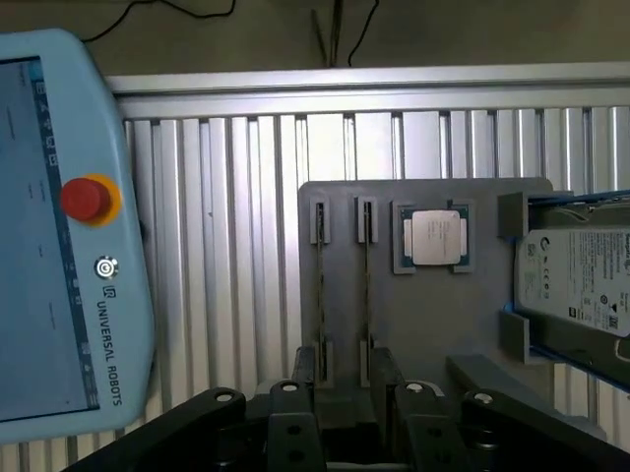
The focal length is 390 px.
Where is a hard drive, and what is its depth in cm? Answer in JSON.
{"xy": [581, 285], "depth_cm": 23.5}
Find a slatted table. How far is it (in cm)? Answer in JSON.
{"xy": [225, 246], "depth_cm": 31.9}
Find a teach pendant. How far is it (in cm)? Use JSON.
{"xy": [58, 236], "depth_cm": 28.1}
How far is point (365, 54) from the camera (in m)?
1.124
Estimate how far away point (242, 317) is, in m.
0.319
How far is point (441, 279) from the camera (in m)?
0.314
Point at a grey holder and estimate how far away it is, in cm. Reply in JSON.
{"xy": [423, 325], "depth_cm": 31.4}
